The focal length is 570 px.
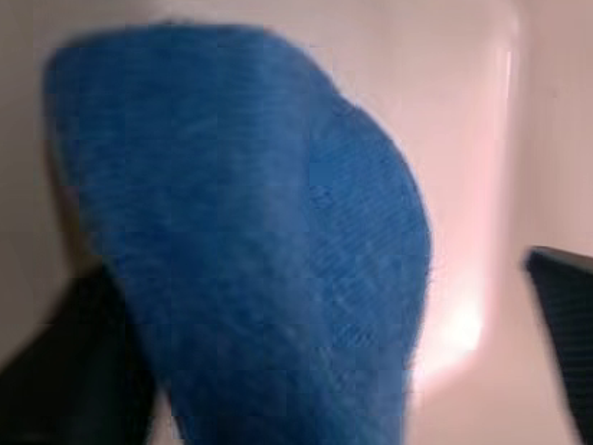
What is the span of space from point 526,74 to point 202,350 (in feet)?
0.572

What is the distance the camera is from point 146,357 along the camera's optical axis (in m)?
0.071

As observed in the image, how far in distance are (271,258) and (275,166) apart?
0.012 m

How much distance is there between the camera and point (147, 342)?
2.60 inches

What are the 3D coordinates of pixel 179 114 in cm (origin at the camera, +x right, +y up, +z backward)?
(-1.4, 1.3, -6.9)

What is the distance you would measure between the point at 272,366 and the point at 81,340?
0.022 metres

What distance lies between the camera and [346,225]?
0.264 feet

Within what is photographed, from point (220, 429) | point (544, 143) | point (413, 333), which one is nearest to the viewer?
point (220, 429)

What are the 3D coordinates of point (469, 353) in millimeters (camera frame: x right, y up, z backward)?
(65, -49, -210)

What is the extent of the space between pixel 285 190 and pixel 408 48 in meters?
0.116

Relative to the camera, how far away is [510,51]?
194 millimetres

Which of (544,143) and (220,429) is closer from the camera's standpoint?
(220,429)

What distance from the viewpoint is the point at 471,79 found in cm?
19.0

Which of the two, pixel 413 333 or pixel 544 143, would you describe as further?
pixel 544 143

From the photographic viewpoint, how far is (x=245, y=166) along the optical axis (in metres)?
0.066

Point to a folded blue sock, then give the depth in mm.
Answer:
(268, 281), 64 mm

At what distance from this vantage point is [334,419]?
64mm

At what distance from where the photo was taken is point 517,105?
20.0 centimetres
